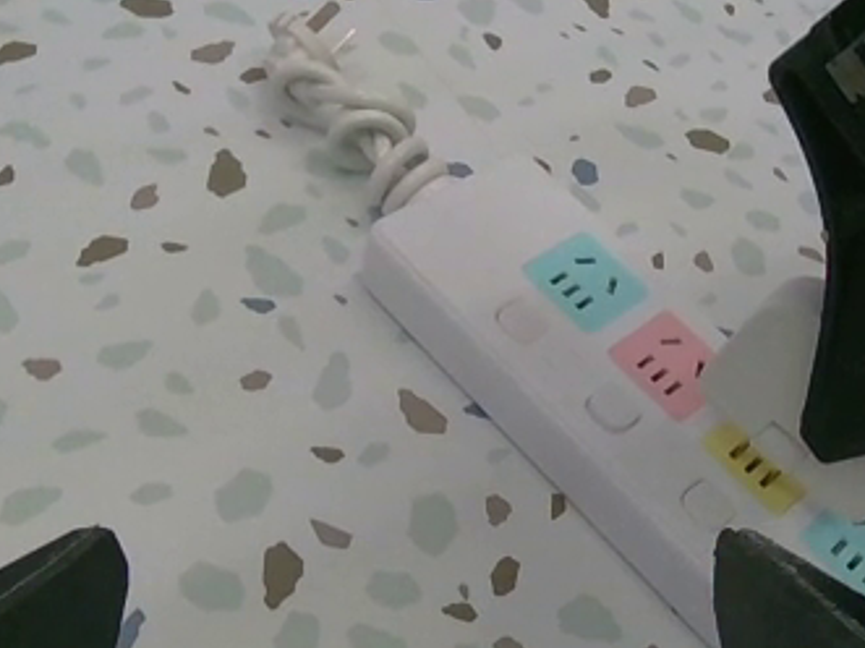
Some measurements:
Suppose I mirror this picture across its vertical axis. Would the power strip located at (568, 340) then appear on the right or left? left
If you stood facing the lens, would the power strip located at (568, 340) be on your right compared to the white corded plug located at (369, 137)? no
